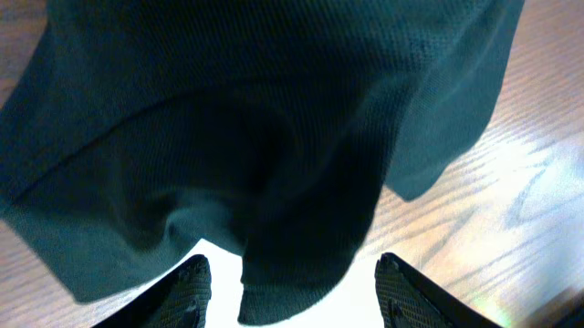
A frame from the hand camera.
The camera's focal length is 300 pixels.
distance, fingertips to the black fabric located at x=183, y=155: 5 cm.
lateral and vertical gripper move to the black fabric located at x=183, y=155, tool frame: Left 3 cm; up 3 cm.
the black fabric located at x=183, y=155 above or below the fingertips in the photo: Above.
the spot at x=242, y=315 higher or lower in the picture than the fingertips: Lower.
